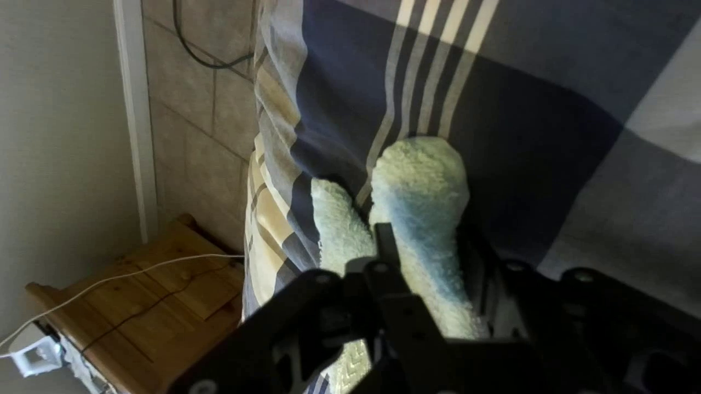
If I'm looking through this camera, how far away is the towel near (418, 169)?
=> 16.9 cm
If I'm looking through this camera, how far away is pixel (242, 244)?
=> 172.0 cm
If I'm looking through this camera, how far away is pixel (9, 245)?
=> 150.4 cm
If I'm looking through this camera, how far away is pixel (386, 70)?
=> 17.6 cm
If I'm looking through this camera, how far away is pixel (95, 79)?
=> 143.2 cm
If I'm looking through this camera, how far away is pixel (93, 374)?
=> 135.3 cm
